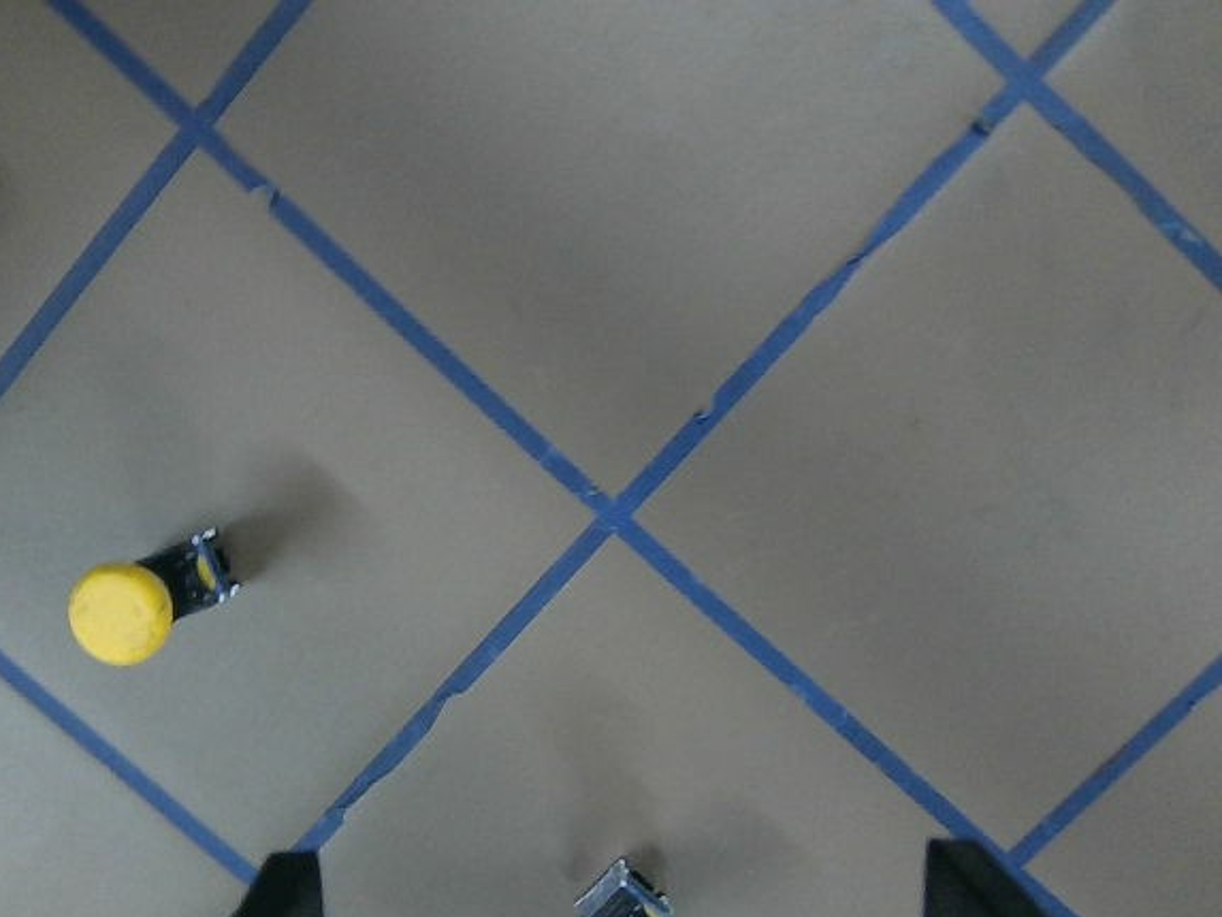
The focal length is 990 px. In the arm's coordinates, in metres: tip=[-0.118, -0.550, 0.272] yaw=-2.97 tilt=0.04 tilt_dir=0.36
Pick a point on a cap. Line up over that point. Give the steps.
Cap: at (120, 613)
Where the gripper would land: (599, 568)
Gap right in the image ≈ -0.178 m
Gap up in the image ≈ -0.001 m
Image right, in the arm's axes = (cos(yaw), sin(yaw)) = (cos(-2.97), sin(-2.97)) = (-0.985, -0.171)
Image up, in the arm's axes = (-sin(yaw), cos(yaw)) = (0.171, -0.985)
Move = gap right × image right + gap up × image up = -0.178 × (-0.985, -0.171) + (-0.001) × (0.171, -0.985) = (0.175, 0.031) m
Goal = tip + move = (-0.118, -0.550) + (0.175, 0.031) = (0.057, -0.519) m
Length of the move = √(0.175² + 0.031²) = 0.178 m
Lined up already (within 0.02 m)? 0.178 ≥ 0.02, so no
